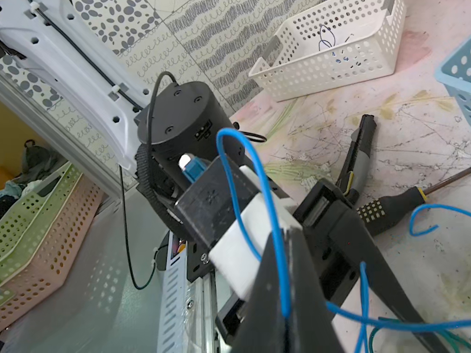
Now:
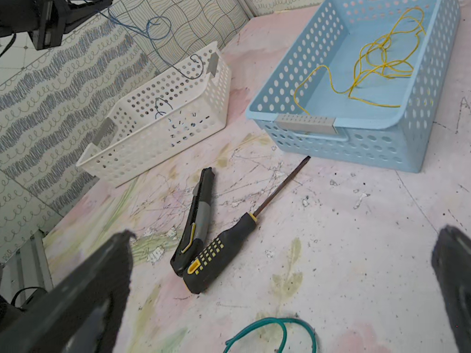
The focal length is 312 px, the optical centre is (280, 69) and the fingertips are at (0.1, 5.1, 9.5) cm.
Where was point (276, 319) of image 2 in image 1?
[444, 330]
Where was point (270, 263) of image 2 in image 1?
[439, 258]
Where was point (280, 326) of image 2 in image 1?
[450, 343]
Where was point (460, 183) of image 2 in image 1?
out of view
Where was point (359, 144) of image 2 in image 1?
out of view
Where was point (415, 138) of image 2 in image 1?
out of view
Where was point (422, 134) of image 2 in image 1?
out of view
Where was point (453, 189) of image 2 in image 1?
out of view
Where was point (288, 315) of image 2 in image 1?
[459, 334]
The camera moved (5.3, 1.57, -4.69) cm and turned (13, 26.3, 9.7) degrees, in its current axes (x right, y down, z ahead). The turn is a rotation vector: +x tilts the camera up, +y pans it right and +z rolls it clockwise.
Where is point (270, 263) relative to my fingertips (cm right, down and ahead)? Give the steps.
In image 1: (439, 258)
Lens distortion: small
Corrected for the turn = (439, 258) rotated by (-13, -26.3, -9.7) degrees = (330, 313)
Disparity in x = 330 − 270 = 60 px
Pixels from centre = 330 − 280 = 50 px
Depth = (focal length × move right − pixels from centre × move ahead) / disparity = (312 × 5.3 − 50 × (-4.69)) / 60 = (1653.6 − (-234.5)) / 60 = 1888.1 / 60 = 31.5 cm
Right of the camera ≈ -1.0 cm
Down from the camera ≈ 18.4 cm
Offset = (right, down, depth) − fingertips = (-1.0, 18.4, 31.5) − (0.1, 5.1, 9.5) = (-1.1, 13.3, 22.0) cm
If I closed now, would that point be between the fingertips? no
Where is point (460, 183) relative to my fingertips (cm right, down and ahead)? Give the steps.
In image 1: out of view, so can't triangulate
Depth by eye ≈ 28.5 cm
Right of the camera ≈ 16.5 cm
Down from the camera ≈ 9.8 cm
Offset = (right, down, depth) − fingertips = (16.5, 9.8, 28.5) − (0.1, 5.1, 9.5) = (16.4, 4.7, 19.0) cm
If I closed now, would that point be between the fingertips? no
